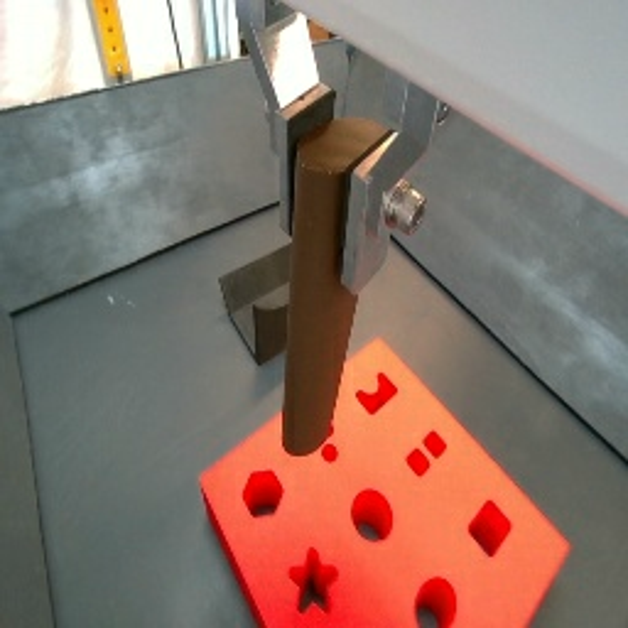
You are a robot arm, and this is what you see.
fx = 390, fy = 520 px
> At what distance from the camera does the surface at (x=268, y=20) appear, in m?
0.112m
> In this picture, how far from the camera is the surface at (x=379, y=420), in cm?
38.2cm
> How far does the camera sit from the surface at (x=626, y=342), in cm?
43.8cm
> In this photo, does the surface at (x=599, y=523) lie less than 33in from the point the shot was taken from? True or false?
true
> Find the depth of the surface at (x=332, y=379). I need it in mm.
185mm
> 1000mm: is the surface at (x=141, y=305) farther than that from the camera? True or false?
false
